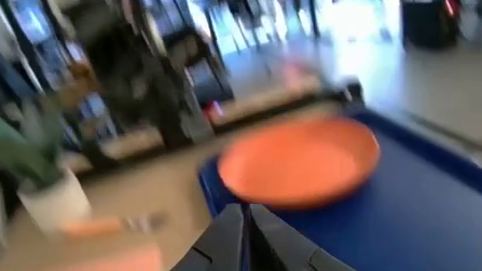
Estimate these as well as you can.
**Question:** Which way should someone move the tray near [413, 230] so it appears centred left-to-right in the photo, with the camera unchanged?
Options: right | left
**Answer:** left

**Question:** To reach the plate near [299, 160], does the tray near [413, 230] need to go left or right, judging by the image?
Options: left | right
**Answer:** left

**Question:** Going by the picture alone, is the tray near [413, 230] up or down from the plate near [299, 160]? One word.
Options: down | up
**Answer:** down

